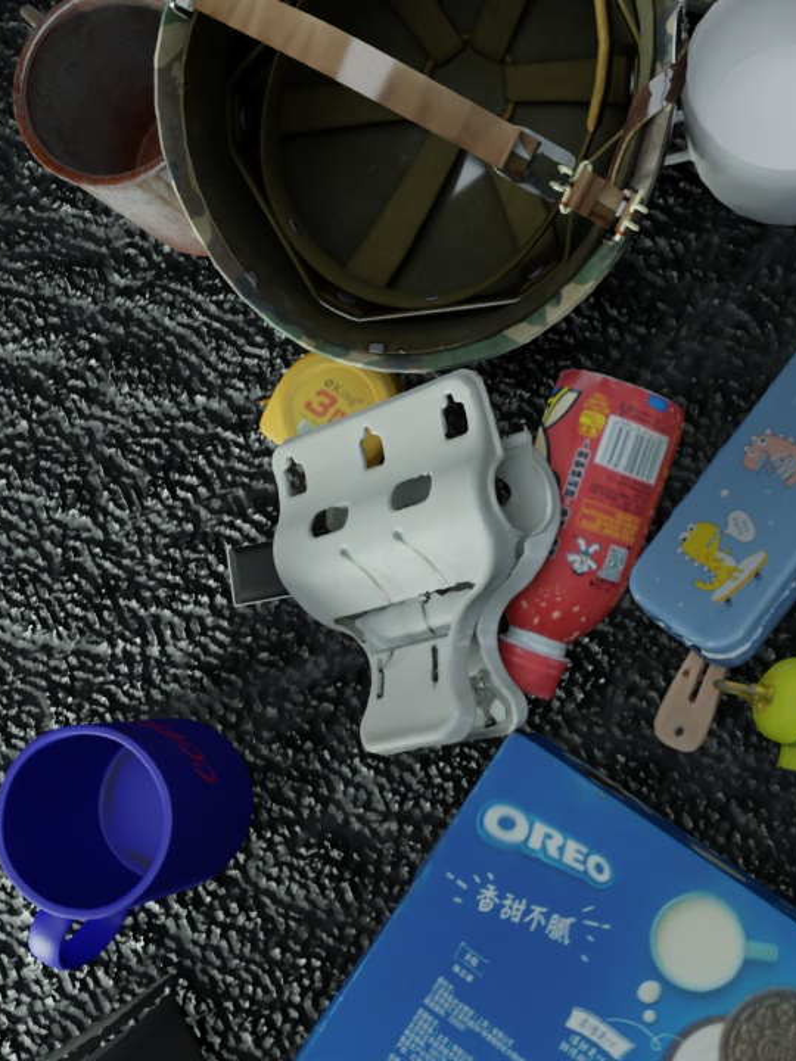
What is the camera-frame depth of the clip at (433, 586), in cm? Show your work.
Opposite edges: (426, 382), (424, 749)
Actual size parallel to the image plane ~ 15.3 cm
Size in pixels = sqrt((426 - 424)**2 + (749 - 382)**2) = 367 px
Focal length ~ 1350 px
Distance from the camera = focal length * actual size / size in pixels = 1350 * 15.3 / 367 = 56.3 cm
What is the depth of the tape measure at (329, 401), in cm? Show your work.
Opposite edges: (261, 431), (393, 375)
Actual size parallel to the image plane ~ 6.6 cm
Size in pixels = sqrt((393 - 261)**2 + (431 - 375)**2) = 143 px
Distance from the camera = focal length * actual size / size in pixels = 1350 * 6.6 / 143 = 62.3 cm
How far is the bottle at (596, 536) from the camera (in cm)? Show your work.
Opposite edges: (627, 382), (523, 693)
Actual size parallel to the image plane ~ 14.2 cm
Size in pixels = sqrt((627 - 523)**2 + (693 - 382)**2) = 328 px
Distance from the camera = focal length * actual size / size in pixels = 1350 * 14.2 / 328 = 58.4 cm
